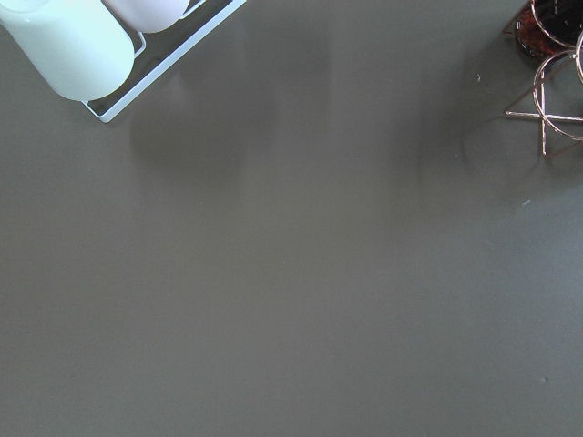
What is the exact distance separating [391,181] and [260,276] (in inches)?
6.33

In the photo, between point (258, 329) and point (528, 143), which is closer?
point (258, 329)

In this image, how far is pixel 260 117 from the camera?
43.4 cm

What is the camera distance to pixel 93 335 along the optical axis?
40.1cm

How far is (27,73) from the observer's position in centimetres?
43.8

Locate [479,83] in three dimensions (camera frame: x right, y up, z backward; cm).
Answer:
(19.5, 14.3, -44.0)

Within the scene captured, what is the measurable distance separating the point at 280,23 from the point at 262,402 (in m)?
0.383

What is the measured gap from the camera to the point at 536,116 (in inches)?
16.95

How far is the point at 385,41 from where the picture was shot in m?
0.447

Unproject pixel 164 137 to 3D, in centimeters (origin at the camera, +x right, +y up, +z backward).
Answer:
(-12.9, 8.5, -43.0)

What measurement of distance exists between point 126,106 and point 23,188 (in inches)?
5.12

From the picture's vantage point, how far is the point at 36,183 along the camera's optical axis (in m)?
0.421

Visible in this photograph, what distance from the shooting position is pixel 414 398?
0.394 m

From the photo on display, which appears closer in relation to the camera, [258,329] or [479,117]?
[258,329]

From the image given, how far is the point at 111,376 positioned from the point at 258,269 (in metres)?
0.168

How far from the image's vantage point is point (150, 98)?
43.6cm

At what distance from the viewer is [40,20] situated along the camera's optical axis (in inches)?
10.81

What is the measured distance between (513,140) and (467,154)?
50 millimetres

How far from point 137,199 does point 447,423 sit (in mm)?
364

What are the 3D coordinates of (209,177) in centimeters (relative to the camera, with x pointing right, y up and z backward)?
(-8.2, 4.3, -42.4)
